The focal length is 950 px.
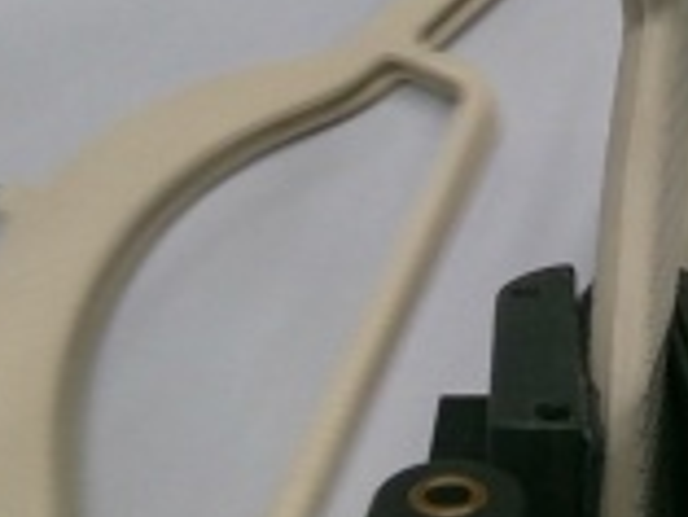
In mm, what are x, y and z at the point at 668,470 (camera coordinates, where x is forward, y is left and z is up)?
(86, -31, -20)

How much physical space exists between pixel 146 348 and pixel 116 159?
0.141ft

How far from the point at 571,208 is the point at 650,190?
0.13 meters

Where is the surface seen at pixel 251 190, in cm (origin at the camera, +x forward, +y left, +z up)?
(20.4, 1.8, 1.4)

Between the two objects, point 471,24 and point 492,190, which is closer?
point 492,190

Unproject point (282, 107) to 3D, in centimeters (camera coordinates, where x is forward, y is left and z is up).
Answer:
(21.5, 1.2, 3.3)

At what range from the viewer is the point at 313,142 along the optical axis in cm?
21.3

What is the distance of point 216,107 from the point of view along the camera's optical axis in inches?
8.42

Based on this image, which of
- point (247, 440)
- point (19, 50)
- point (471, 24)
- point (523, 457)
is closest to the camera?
point (523, 457)

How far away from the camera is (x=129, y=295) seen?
0.19m

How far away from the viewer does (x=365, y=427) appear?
17.8 centimetres

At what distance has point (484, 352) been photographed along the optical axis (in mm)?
189

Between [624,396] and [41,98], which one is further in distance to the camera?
[41,98]

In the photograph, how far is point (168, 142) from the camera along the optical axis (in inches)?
8.16

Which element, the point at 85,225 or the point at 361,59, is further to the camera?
the point at 361,59

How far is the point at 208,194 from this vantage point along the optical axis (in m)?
0.20

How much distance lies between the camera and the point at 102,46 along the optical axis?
0.22 m

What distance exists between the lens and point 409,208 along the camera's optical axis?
20.6 cm

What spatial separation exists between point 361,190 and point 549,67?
64 millimetres

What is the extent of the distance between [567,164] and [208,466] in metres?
0.11

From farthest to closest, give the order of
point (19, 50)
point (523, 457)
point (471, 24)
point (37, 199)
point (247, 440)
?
1. point (471, 24)
2. point (19, 50)
3. point (37, 199)
4. point (247, 440)
5. point (523, 457)

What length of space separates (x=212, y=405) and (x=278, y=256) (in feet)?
0.11

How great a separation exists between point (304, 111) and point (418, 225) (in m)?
0.04
